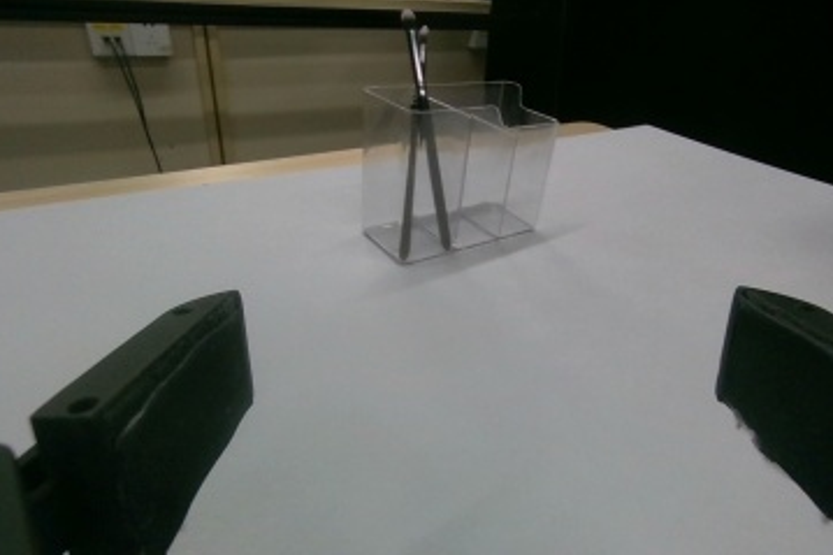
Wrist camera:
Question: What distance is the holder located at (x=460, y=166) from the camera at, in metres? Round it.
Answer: 0.31 m

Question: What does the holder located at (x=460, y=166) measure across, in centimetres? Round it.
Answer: 13 cm

